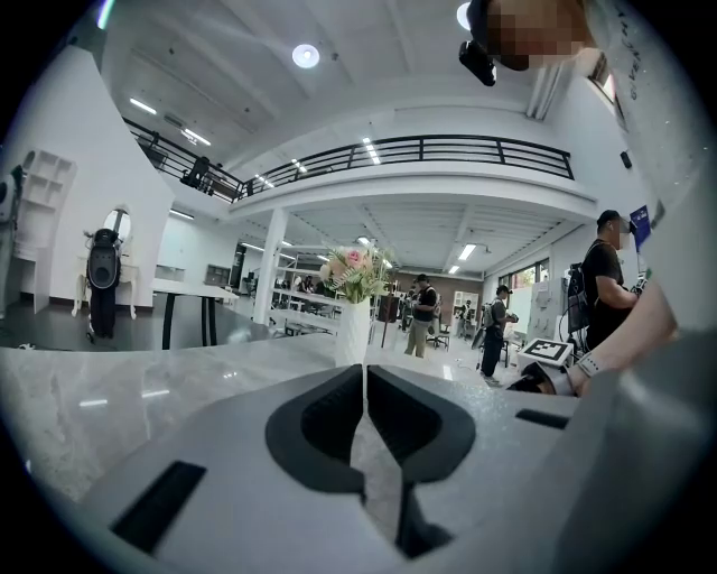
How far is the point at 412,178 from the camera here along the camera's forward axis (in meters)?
2.011

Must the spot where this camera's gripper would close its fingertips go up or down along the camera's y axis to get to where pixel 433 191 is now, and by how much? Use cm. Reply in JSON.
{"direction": "up", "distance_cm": 122.4}

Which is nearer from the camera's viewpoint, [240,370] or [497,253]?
[240,370]

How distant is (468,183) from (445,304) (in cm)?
405.1

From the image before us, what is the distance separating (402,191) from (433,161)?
1.927 feet

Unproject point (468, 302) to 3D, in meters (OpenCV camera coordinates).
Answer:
(3.249, 0.576, 4.584)

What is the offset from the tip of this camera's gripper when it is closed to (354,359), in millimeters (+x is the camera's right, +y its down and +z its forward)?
(-23, 127, 270)

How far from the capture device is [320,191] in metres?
2.594

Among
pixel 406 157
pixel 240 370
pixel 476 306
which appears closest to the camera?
pixel 240 370

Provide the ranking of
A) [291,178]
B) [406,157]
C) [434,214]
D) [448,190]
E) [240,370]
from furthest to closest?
1. [291,178]
2. [434,214]
3. [406,157]
4. [448,190]
5. [240,370]

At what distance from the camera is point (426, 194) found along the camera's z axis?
1.964 meters

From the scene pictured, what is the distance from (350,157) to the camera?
8.716ft

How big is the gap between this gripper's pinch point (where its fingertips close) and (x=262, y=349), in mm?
437

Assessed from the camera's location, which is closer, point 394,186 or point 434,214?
point 394,186

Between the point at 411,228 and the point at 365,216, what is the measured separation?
107.0cm

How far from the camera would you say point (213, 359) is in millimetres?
281

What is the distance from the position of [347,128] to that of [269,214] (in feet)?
10.286

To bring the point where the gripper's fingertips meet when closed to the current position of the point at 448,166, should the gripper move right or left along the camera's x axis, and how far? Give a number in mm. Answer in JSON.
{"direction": "right", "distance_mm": 1114}

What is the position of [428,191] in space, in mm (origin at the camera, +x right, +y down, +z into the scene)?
(862, -1176, 1924)

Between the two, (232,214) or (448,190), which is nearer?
(448,190)

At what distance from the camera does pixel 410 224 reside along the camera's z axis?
339.8 centimetres

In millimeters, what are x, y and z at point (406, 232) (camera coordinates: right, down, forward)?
(1054, -1180, 3791)

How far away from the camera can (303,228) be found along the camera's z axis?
4.490 metres

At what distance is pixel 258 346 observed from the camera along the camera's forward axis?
0.423 metres

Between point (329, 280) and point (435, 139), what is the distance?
3195 millimetres

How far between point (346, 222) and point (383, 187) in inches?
74.40

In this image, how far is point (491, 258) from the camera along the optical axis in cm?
408.7
